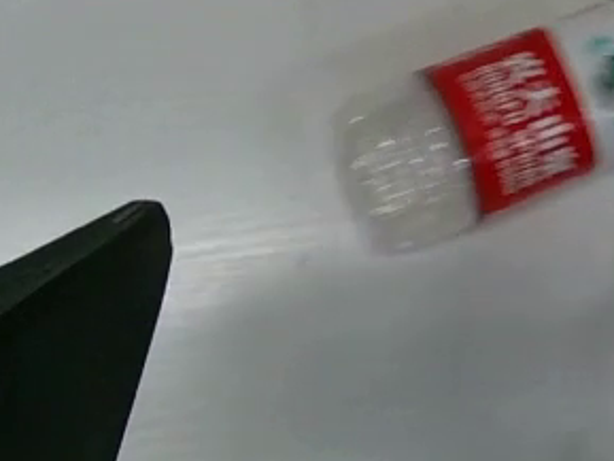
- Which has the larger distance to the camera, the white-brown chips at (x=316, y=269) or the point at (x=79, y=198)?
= no white-brown chips in view
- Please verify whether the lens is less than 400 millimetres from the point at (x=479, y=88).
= yes
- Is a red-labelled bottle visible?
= yes
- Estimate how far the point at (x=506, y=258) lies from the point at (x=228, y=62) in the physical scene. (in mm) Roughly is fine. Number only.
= 139
